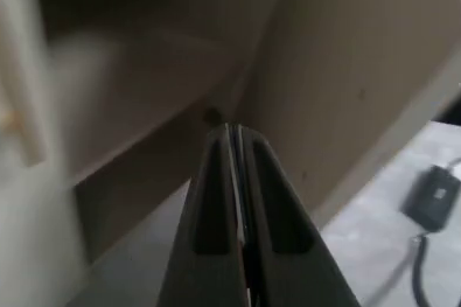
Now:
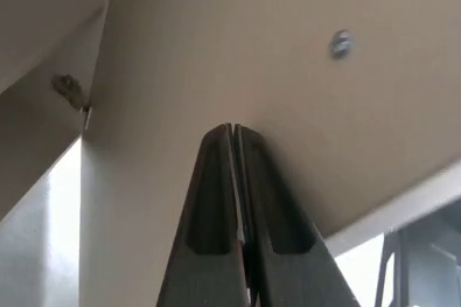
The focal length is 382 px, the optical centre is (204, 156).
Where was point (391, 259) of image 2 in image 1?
out of view
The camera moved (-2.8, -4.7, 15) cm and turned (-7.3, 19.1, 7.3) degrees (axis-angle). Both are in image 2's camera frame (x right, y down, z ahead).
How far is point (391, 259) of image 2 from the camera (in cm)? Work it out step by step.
Match in image 1: out of view, so can't triangulate
Depth ~ 40.8 cm
